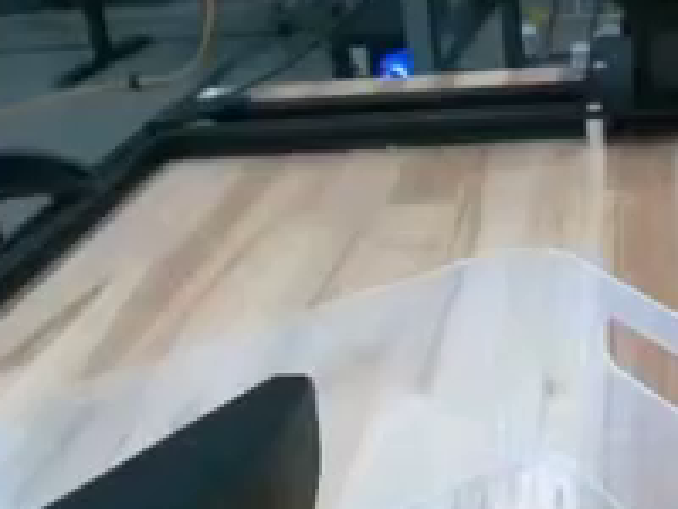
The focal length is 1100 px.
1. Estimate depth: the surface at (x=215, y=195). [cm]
Somewhere near 71 cm.
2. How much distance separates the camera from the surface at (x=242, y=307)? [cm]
Depth: 55 cm.
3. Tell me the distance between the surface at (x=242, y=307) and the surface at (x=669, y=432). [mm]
Around 268 mm.
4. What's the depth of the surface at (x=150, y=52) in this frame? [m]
It's 3.80 m away.
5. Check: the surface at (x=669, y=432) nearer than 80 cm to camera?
yes
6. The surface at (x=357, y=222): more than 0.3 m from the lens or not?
yes
